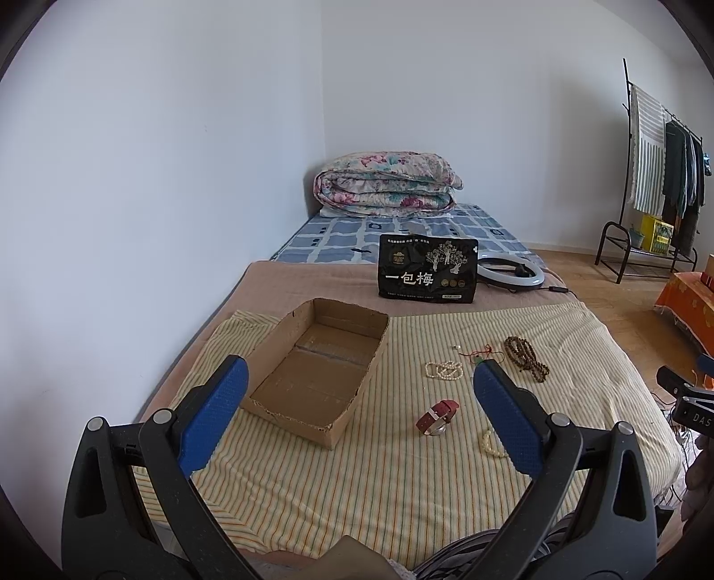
Query: For this image, is the camera closer to the point at <519, 212> or not, when compared with the point at <337, 471>? Answer yes or no.
Result: No
Query: Say the depth of the point at <520, 360>. Roughly is fine.
Result: Roughly 44cm
Query: Estimate how far from the lens the point at <244, 68> is. Roughly is fine.
Result: Roughly 59cm
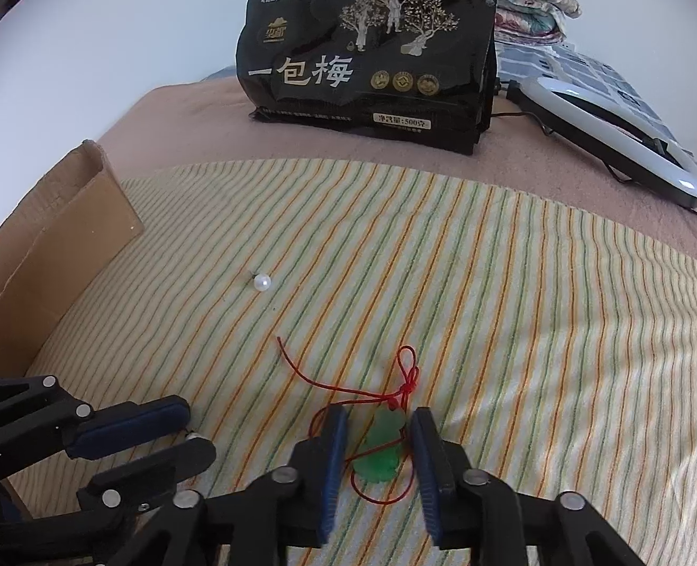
Query: For this image, is the camera closer to the point at <497, 109> or not, when compared with the point at <535, 432>? Answer yes or no.
Result: No
Query: Say the depth of the point at <527, 513>. Roughly is fine.
Result: Roughly 5cm
Query: Estimate how far from the lens the point at <454, 390> is. Roughly is fine.
Result: Roughly 12cm
